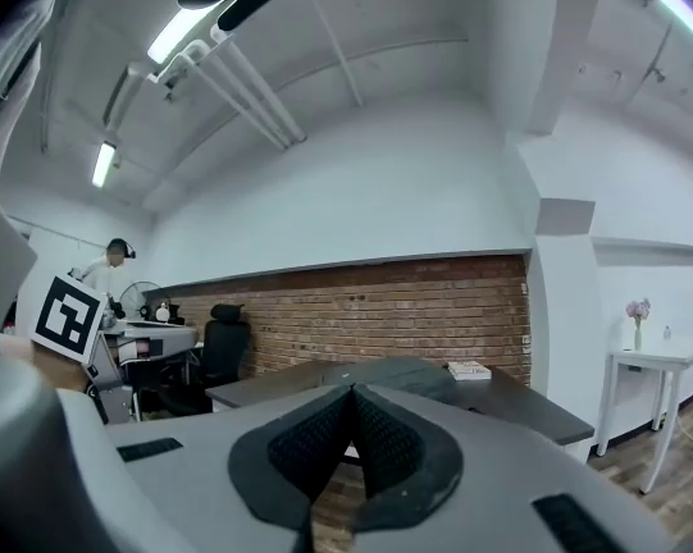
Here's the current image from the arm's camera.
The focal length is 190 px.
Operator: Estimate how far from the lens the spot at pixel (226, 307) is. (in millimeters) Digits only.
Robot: 1483
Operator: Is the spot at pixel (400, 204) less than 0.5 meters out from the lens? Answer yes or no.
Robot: No.
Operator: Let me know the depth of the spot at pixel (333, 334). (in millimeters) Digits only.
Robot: 1277
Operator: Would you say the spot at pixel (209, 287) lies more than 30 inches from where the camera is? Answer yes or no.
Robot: Yes.
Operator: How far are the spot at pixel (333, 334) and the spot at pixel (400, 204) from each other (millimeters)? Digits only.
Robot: 969
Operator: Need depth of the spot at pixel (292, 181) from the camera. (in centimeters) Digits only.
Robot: 159.6
